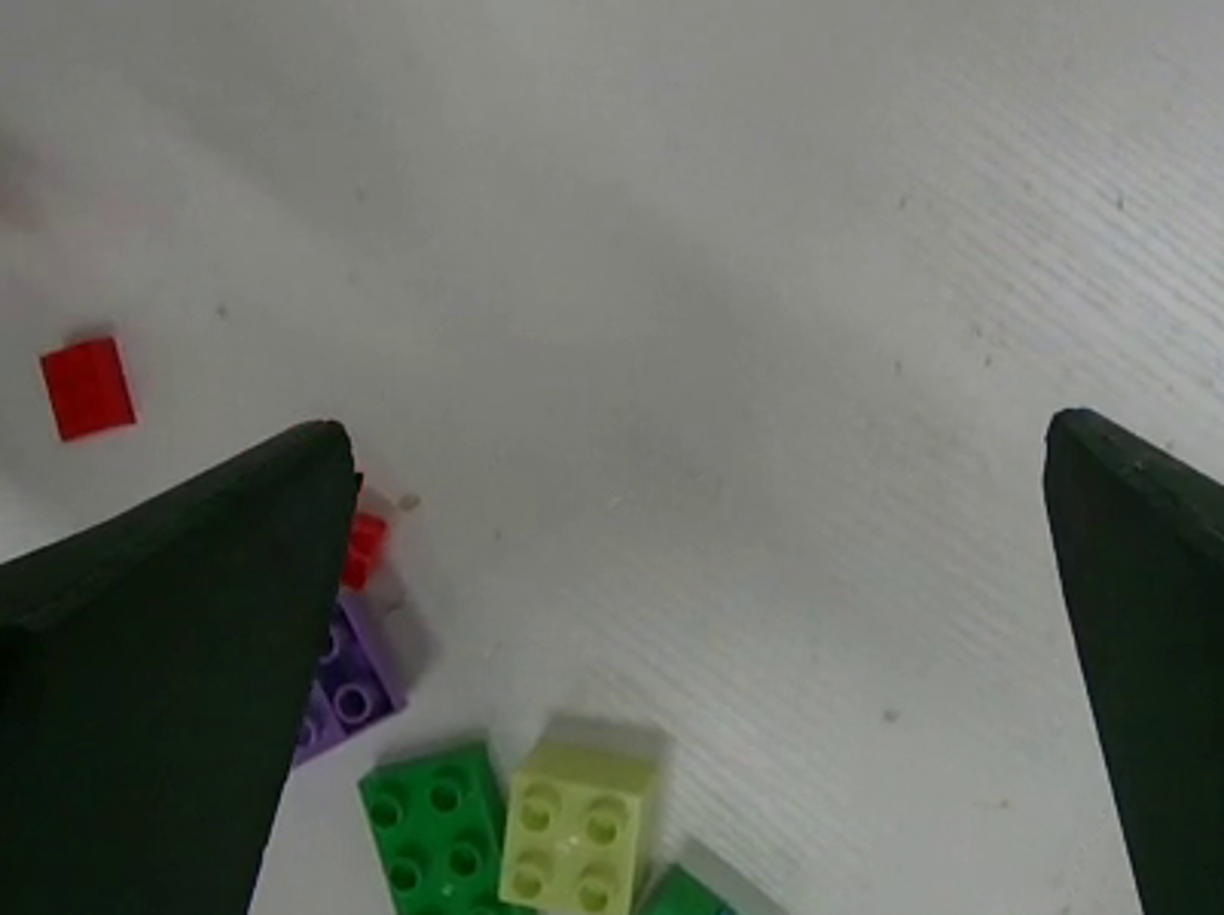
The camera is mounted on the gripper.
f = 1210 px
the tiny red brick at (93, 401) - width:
0.019 meters
